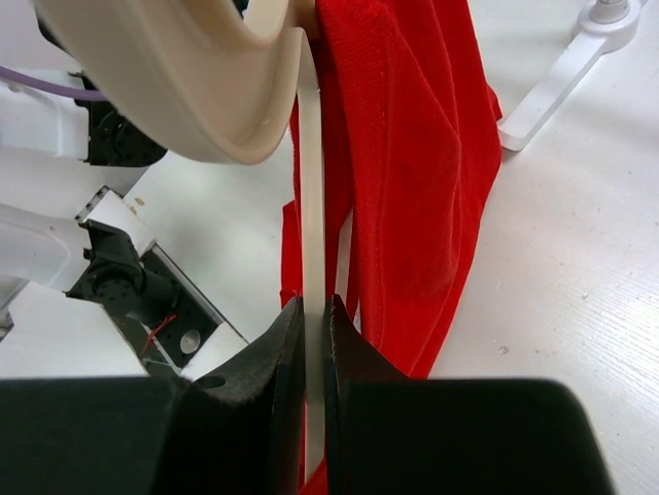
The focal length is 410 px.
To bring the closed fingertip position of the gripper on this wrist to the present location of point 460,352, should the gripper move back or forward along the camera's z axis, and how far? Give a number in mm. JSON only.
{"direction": "forward", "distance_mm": 227}

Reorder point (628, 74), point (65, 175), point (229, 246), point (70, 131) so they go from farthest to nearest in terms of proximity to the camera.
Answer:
1. point (65, 175)
2. point (229, 246)
3. point (628, 74)
4. point (70, 131)

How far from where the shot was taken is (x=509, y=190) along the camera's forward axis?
42.0 cm

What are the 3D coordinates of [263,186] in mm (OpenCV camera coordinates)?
(-96, -90, 573)

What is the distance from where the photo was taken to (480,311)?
38.4cm

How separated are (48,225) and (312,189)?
0.385m

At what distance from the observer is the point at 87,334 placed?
603mm

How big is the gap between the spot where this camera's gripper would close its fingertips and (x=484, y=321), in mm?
277

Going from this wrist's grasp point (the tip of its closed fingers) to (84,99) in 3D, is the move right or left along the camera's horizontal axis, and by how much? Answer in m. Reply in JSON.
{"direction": "left", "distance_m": 0.188}

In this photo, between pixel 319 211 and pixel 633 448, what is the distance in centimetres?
32.9

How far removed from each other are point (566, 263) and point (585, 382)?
0.343 feet

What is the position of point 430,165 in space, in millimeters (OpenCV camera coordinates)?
(45, -39, 185)

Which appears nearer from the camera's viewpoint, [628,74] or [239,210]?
[628,74]

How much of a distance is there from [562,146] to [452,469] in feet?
1.526

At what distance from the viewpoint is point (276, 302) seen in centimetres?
48.4

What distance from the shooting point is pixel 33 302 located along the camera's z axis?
68.9 cm

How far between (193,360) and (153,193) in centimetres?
31.6

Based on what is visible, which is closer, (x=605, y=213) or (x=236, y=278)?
(x=605, y=213)

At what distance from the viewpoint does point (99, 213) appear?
0.707 meters

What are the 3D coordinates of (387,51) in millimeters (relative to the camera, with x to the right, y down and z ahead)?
(17, -61, 123)

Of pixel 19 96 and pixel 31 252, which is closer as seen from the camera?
pixel 19 96

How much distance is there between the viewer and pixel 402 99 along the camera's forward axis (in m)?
0.152

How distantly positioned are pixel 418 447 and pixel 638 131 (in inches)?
18.95

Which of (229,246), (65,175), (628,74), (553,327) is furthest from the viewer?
(65,175)

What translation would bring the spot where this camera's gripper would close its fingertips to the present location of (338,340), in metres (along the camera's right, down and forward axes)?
(0.007, 0.003, -0.049)

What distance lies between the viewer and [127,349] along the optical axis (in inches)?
22.01

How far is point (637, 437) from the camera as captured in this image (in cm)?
30.1
